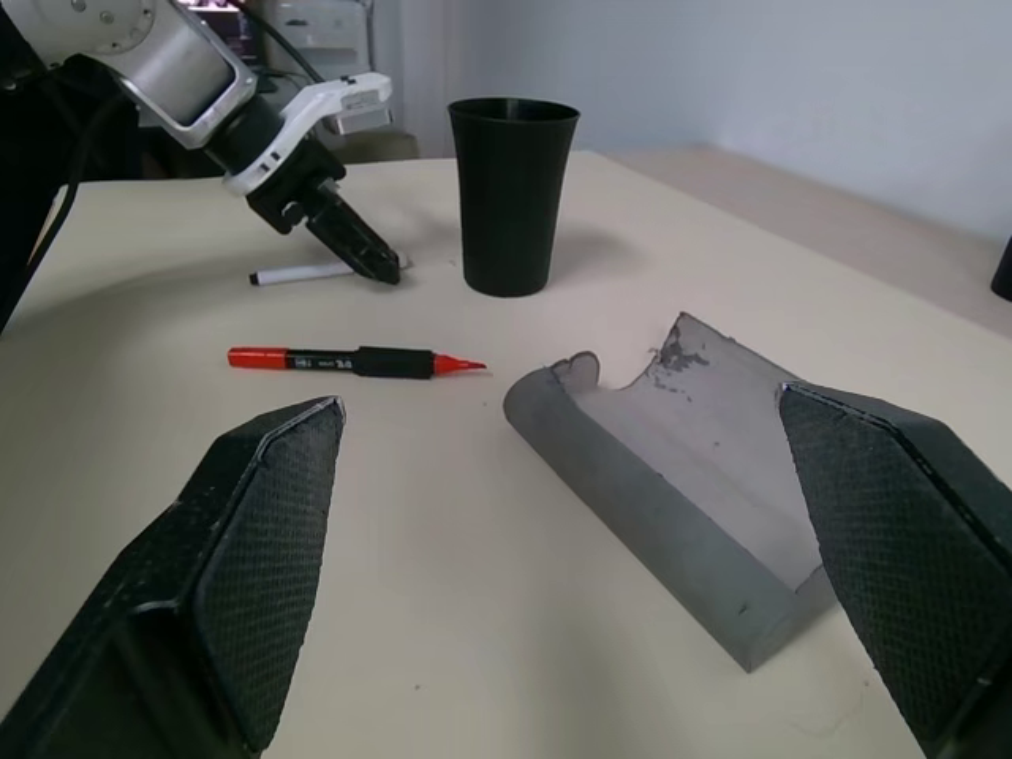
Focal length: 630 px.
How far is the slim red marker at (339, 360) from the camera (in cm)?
33.1
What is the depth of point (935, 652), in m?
0.065
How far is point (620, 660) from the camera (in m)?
0.195
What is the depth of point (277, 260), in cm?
44.8
